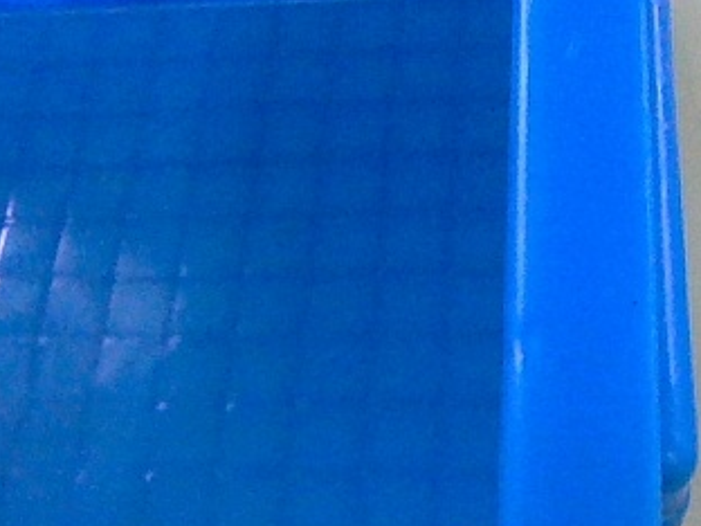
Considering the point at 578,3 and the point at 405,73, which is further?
the point at 405,73

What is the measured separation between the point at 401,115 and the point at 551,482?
0.746 feet

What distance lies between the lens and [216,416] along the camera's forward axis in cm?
26.6

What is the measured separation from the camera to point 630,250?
0.090 metres

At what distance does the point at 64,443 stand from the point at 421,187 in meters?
0.132

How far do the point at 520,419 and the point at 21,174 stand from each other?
0.273 m

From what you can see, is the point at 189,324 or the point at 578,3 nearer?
the point at 578,3

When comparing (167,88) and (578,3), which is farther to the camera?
(167,88)

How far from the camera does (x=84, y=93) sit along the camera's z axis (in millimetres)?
330

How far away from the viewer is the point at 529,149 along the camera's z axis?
0.318ft

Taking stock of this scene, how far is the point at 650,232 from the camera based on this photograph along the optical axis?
91 mm

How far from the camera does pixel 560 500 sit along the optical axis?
7.9cm

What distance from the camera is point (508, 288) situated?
0.091 metres

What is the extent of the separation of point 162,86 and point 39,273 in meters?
0.076

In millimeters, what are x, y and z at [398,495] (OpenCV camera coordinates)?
(13, 64, 244)

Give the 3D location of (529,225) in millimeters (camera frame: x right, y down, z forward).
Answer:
(19, -4, 93)

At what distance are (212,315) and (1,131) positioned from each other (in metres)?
0.109

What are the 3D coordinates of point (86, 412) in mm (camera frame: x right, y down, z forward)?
(-78, 45, 276)

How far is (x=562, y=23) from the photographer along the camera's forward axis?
10.5 cm

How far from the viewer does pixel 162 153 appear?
313 millimetres

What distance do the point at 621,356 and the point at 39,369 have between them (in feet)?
0.776
